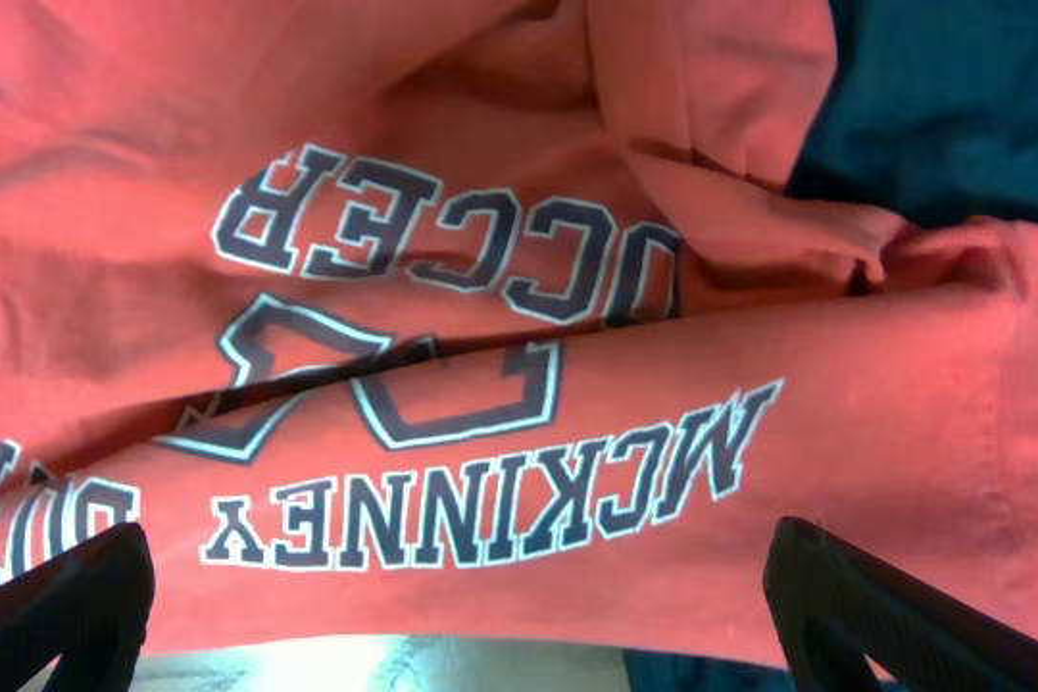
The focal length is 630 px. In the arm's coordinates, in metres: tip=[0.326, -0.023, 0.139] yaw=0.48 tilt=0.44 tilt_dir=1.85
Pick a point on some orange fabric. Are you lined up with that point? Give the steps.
Orange fabric: pixel (77, 295)
Spot straight below the gripper: (423, 446)
Gap right in the picture ~ -0.128 m
Gap up in the picture ~ 0.052 m
Picture right, in the arm's axes = (cos(yaw), sin(yaw)) = (cos(0.48), sin(0.48)) = (0.887, 0.462)
Picture up, in the arm's axes = (-sin(yaw), cos(yaw)) = (-0.462, 0.887)
Move = gap right * picture right + gap up * picture up = -0.128 * (0.887, 0.462) + 0.052 * (-0.462, 0.887) = (-0.138, -0.013) m
Goal = tip + move = (0.326, -0.023) + (-0.138, -0.013) = (0.188, -0.036) m
Length of the move = sqrt((-0.138)**2 + (-0.013)**2) = 0.139 m
Lined up (within 0.02 m)? 0.139 >= 0.02, so no
